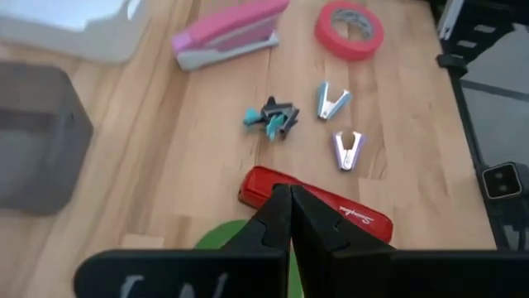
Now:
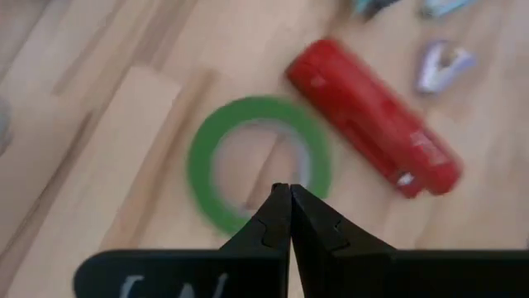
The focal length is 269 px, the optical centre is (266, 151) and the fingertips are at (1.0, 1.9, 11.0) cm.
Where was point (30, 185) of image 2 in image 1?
out of view
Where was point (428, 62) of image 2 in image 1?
[339, 146]
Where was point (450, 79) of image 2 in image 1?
[358, 154]
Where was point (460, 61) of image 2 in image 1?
[358, 140]
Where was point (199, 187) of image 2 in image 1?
out of view
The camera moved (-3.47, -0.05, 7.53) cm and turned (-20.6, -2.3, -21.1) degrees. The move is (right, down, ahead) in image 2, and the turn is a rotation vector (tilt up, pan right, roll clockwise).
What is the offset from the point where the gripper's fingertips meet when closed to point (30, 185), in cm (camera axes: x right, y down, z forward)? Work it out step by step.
Match in image 1: out of view, so can't triangulate
Estimated depth: about 20.0 cm
Right of the camera: about -17.8 cm
Down from the camera: about 2.6 cm
From the fingertips = (right, down, depth) - fingertips = (-17.8, 2.6, 20.0) - (1.0, 1.9, 11.0) = (-18.8, 0.7, 9.0) cm
Between the fingers? no
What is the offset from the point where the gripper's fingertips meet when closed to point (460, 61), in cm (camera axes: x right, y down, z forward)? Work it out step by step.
Match in image 1: (358, 140)
Lens distortion: small
Without the rotation = (358, 140) rotated by (20.6, 2.3, 21.1) degrees = (392, 79)
Shift in x = 392 - 460 = -68 px
Pixels from centre = 392 - 266 = 126 px
Depth = (focal length * move right - pixels from centre * move ahead) / shift = (269 * (-3.47) - 126 * 7.53) / (-68) = (-933.43 - 948.78) / (-68) = -1882.21 / (-68) = 27.7 cm
Right of the camera: about 20.4 cm
Down from the camera: about -9.4 cm
From the fingertips = (right, down, depth) - fingertips = (20.4, -9.4, 27.7) - (1.0, 1.9, 11.0) = (19.4, -11.3, 16.7) cm
Between the fingers? no
